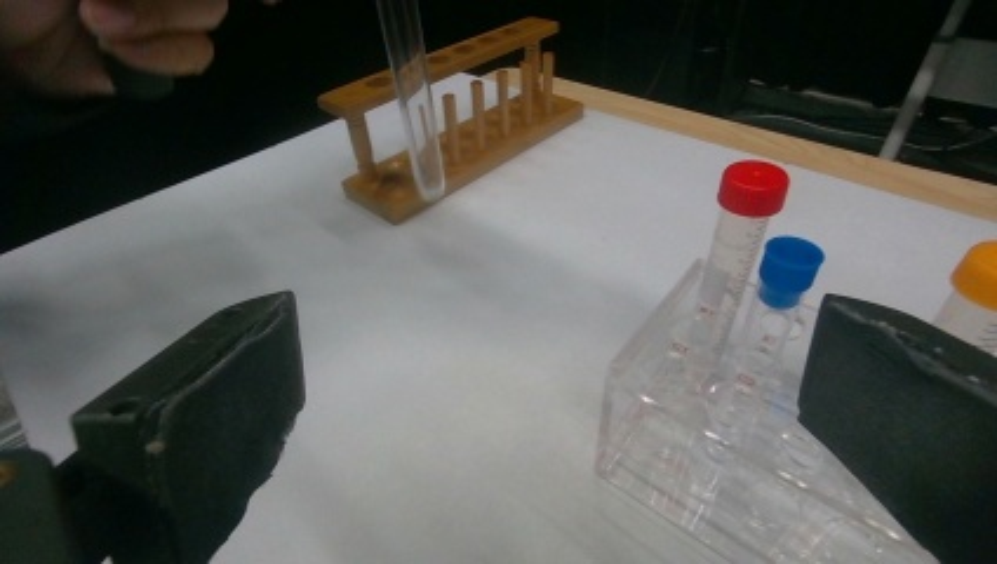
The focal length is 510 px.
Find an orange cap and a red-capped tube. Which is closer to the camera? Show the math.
Orange cap: pixel (977, 276), depth: about 14.1 cm
Red-capped tube: pixel (755, 191), depth: about 16.5 cm
Compare the depths: 14.1 < 16.5
Closer to the camera: orange cap
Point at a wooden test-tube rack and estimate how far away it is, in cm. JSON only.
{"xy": [478, 151], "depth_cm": 43.2}
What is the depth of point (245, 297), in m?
0.335
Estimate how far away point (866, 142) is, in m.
1.663
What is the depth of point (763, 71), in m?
1.991
